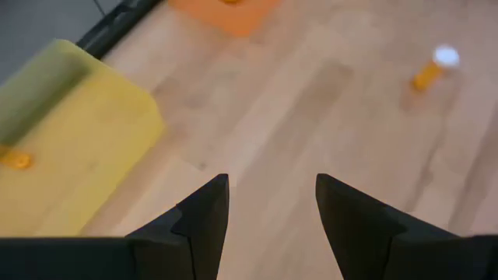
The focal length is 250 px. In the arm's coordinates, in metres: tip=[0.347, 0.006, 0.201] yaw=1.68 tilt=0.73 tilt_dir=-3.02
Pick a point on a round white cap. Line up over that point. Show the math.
Round white cap: at (445, 57)
Spot straight below the gripper: (262, 222)
Offset right in the picture ~ 0.222 m
Offset up in the picture ~ 0.183 m
Picture right, in the arm's axes = (cos(yaw), sin(yaw)) = (cos(1.68), sin(1.68)) = (-0.109, 0.994)
Picture up, in the arm's axes = (-sin(yaw), cos(yaw)) = (-0.994, -0.109)
Move = offset right * picture right + offset up * picture up = 0.222 * (-0.109, 0.994) + 0.183 * (-0.994, -0.109) = (-0.206, 0.201) m
New position = tip + move = (0.347, 0.006) + (-0.206, 0.201) = (0.141, 0.207) m
Length of the move = sqrt((-0.206)**2 + 0.201**2) = 0.288 m
Lined up to begin with (within 0.02 m)? 0.288 >= 0.02, so no
